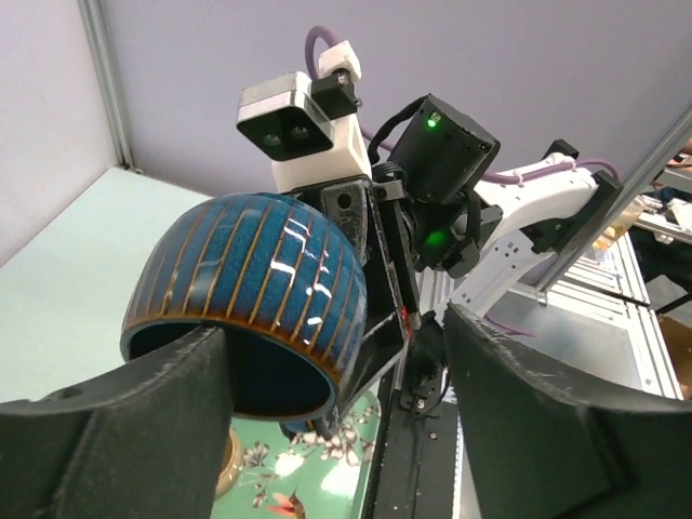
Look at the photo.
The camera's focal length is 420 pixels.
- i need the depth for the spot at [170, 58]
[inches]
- 31.9 in.
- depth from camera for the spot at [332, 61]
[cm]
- 21.6 cm.
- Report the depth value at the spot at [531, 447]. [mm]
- 80 mm.
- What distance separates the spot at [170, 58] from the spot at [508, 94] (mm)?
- 635 mm.
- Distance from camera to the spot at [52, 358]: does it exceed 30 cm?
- Yes.
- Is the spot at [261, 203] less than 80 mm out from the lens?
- No.
